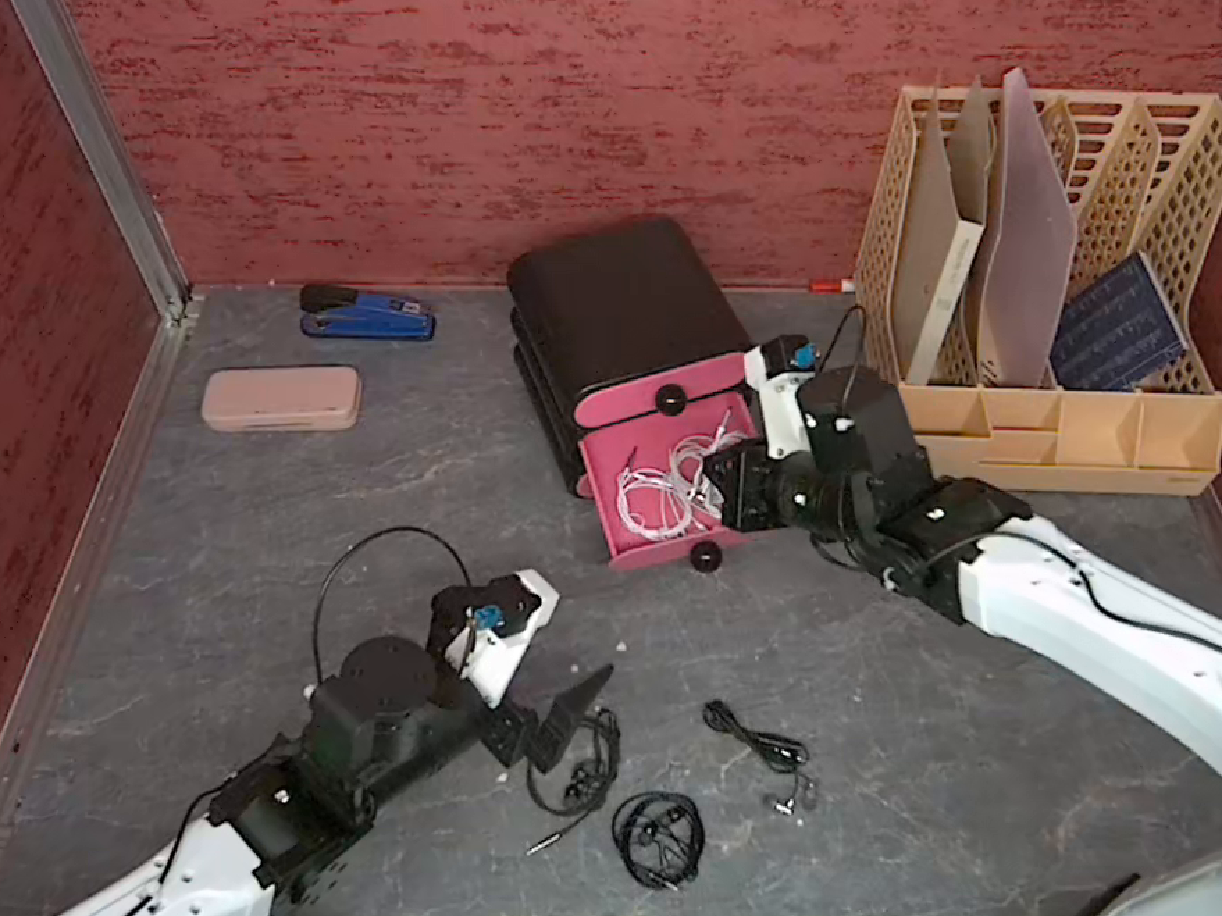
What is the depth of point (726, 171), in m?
1.135
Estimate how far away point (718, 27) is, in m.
0.994
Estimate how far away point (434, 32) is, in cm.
99.4
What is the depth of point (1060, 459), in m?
1.032
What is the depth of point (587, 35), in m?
1.002
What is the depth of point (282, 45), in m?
1.009
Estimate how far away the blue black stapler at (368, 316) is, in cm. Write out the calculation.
Edge pixels: (299, 310), (436, 321)
Physical size ≈ 16.1 cm
Size in pixels = √((436 − 299)² + (321 − 310)²) = 137 px
Focal length ≈ 1010 px
Distance from the camera = focal length × physical size / size in pixels = 1010 × 16.1 / 137 = 118.7 cm
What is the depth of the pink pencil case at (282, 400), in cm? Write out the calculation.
Edge pixels: (200, 400), (363, 400)
Physical size ≈ 17.9 cm
Size in pixels = 363 − 200 = 163 px
Distance from the camera = focal length × physical size / size in pixels = 1010 × 17.9 / 163 = 110.9 cm
